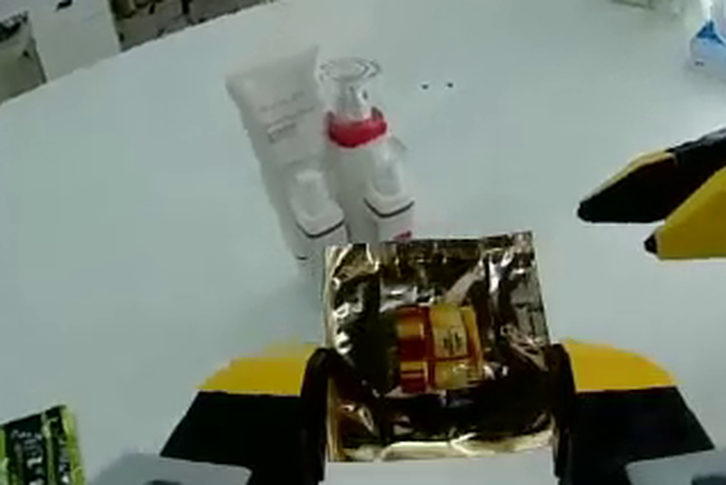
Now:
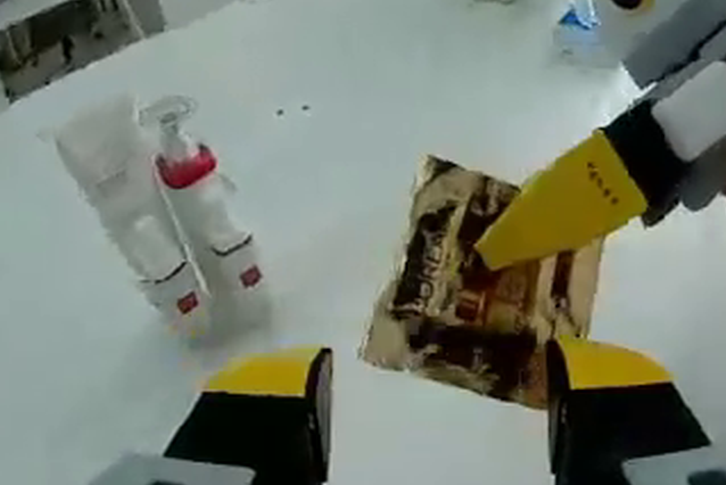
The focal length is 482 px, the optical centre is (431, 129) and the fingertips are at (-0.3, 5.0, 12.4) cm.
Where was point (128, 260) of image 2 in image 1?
[279, 211]
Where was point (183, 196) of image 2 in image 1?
[353, 155]
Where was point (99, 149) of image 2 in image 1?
[275, 98]
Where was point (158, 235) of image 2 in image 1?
[321, 189]
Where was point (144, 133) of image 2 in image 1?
[322, 88]
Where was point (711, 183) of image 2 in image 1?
out of view
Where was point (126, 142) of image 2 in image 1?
[304, 95]
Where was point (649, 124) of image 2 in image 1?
out of view
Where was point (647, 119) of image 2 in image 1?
out of view
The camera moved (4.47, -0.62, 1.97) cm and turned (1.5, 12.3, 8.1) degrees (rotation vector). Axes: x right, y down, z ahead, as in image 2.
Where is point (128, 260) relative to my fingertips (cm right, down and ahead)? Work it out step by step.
Match in image 1: (279, 211)
Lens distortion: too large to triangulate
Estimated depth ~ 26.5 cm
Right of the camera ~ -20.1 cm
Down from the camera ~ 8.7 cm
Offset = (right, down, depth) - fingertips = (-20.1, 8.7, 26.5) - (-0.3, 5.0, 12.4) = (-19.8, 3.7, 14.1) cm
Between the fingers? no
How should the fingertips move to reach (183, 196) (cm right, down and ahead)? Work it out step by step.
Match in image 1: (353, 155)
Lens distortion: too large to triangulate
Estimated depth ~ 28.1 cm
Right of the camera ~ -16.1 cm
Down from the camera ~ 4.4 cm
Offset = (right, down, depth) - fingertips = (-16.1, 4.4, 28.1) - (-0.3, 5.0, 12.4) = (-15.8, -0.6, 15.7) cm
Between the fingers? no
